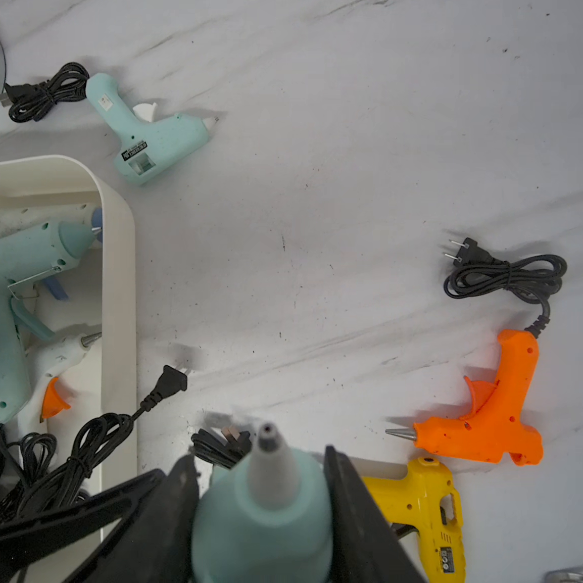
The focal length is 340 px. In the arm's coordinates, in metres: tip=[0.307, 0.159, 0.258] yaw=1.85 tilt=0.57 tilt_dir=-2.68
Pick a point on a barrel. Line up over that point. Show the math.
Barrel: pixel (263, 513)
Where the gripper would land: (265, 473)
Offset right in the picture ≈ 0.002 m
Offset up in the picture ≈ 0.001 m
Picture right, in the arm's axes = (cos(yaw), sin(yaw)) = (cos(1.85), sin(1.85)) = (-0.276, 0.961)
Picture up, in the arm's axes = (-sin(yaw), cos(yaw)) = (-0.961, -0.276)
Move = offset right · picture right + offset up · picture up = 0.002 · (-0.276, 0.961) + 0.001 · (-0.961, -0.276) = (-0.002, 0.002) m
Goal = tip + move = (0.307, 0.159) + (-0.002, 0.002) = (0.305, 0.161) m
Length of the move = √((-0.002)² + 0.002²) = 0.003 m
Lined up to begin with (within 0.02 m)? 0.003 < 0.02, so yes
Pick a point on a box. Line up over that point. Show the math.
Box: pixel (118, 270)
Where the gripper would land: (265, 473)
Offset right in the picture ≈ -0.155 m
Offset up in the picture ≈ 0.078 m
Picture right, in the arm's axes = (cos(yaw), sin(yaw)) = (cos(1.85), sin(1.85)) = (-0.276, 0.961)
Picture up, in the arm's axes = (-sin(yaw), cos(yaw)) = (-0.961, -0.276)
Move = offset right · picture right + offset up · picture up = -0.155 · (-0.276, 0.961) + 0.078 · (-0.961, -0.276) = (-0.032, -0.170) m
Goal = tip + move = (0.307, 0.159) + (-0.032, -0.170) = (0.275, -0.011) m
Length of the move = √((-0.032)² + (-0.170)²) = 0.173 m
Lined up to begin with (within 0.02 m)? 0.173 ≥ 0.02, so no
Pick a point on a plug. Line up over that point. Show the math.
Plug: pixel (168, 384)
Where the gripper would land: (265, 473)
Offset right in the picture ≈ -0.119 m
Offset up in the picture ≈ -0.021 m (measured in the arm's xy plane; from this camera angle, the point appears above the landing spot)
Picture right, in the arm's axes = (cos(yaw), sin(yaw)) = (cos(1.85), sin(1.85)) = (-0.276, 0.961)
Picture up, in the arm's axes = (-sin(yaw), cos(yaw)) = (-0.961, -0.276)
Move = offset right · picture right + offset up · picture up = -0.119 · (-0.276, 0.961) + (-0.021) · (-0.961, -0.276) = (0.053, -0.109) m
Goal = tip + move = (0.307, 0.159) + (0.053, -0.109) = (0.360, 0.050) m
Length of the move = √(0.053² + (-0.109)²) = 0.121 m
Lined up to begin with (within 0.02 m)? 0.121 ≥ 0.02, so no
